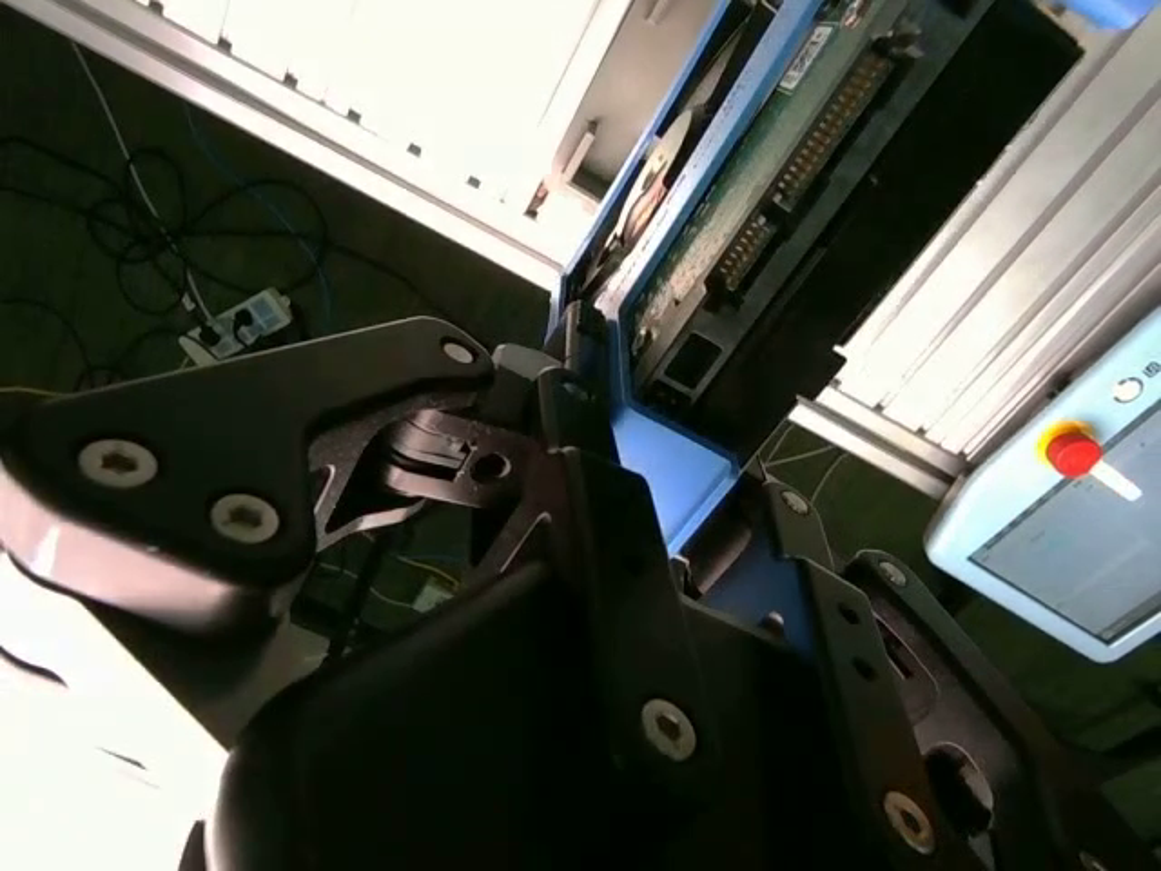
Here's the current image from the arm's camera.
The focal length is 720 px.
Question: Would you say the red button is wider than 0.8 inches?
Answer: Yes

